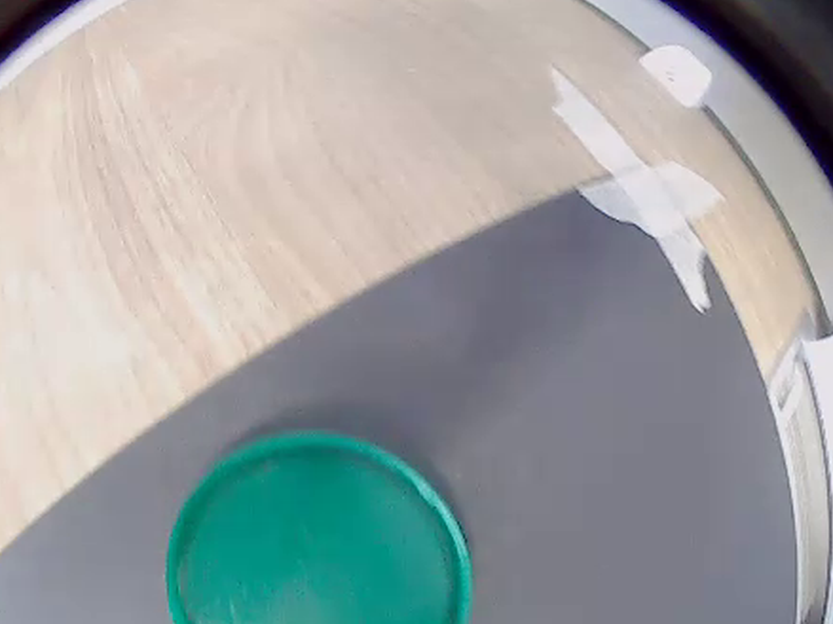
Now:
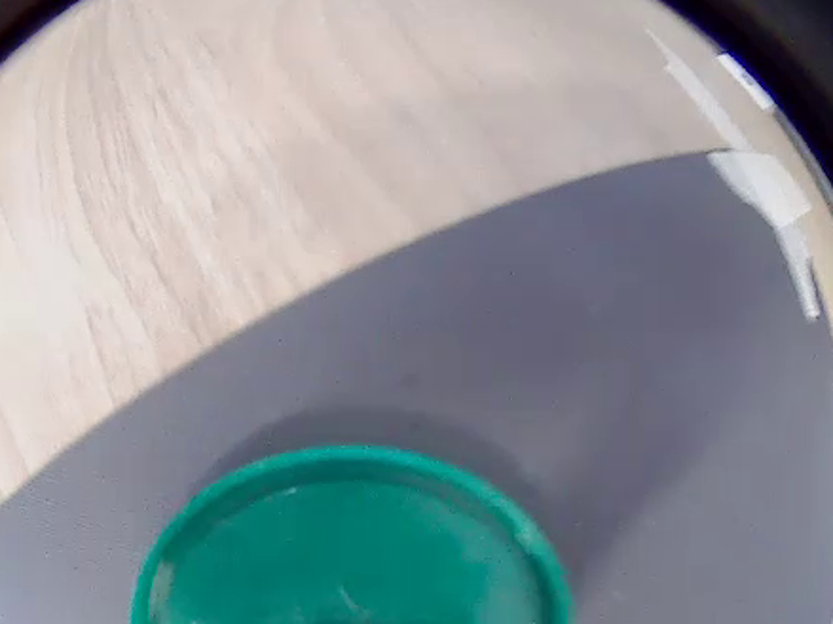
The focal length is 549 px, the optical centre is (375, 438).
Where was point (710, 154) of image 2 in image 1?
[582, 188]
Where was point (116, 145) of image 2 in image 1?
[134, 242]
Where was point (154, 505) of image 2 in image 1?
[182, 483]
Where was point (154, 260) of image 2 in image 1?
[173, 328]
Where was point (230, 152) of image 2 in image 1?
[215, 252]
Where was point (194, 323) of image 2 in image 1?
[203, 366]
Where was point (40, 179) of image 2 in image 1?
[76, 262]
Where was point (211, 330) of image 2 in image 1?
[213, 369]
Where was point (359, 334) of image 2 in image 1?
[303, 368]
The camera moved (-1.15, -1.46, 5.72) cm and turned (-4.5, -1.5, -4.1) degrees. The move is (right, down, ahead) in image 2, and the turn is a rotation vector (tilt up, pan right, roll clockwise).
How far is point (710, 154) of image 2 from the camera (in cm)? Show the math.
Same point in image 1: (582, 188)
Lens distortion: too large to triangulate
Estimated depth ≈ 9.7 cm
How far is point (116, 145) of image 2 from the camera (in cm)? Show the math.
Same point in image 1: (134, 242)
Lens distortion: too large to triangulate
Estimated depth ≈ 8.2 cm
